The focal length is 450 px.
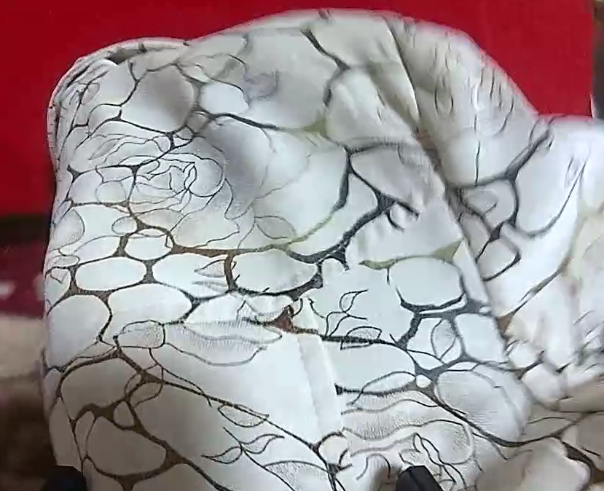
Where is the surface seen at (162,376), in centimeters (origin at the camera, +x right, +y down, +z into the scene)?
(-3.5, 3.2, 10.5)

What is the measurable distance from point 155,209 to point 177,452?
0.081 m

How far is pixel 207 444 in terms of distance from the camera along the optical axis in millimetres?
96

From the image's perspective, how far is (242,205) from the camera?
150mm

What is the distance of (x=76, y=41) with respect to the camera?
0.936 feet

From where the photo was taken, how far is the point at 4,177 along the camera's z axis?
27.9 cm

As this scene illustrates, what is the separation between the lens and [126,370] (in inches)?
4.13

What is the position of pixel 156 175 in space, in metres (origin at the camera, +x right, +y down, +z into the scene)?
(-0.050, -0.026, 0.151)

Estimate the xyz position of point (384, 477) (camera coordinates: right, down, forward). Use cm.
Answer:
(2.4, 6.1, 10.7)

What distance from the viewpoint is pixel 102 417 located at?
98 mm

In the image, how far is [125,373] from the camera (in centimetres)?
10.4

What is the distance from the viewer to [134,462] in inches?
3.60

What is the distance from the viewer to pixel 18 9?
0.858 ft
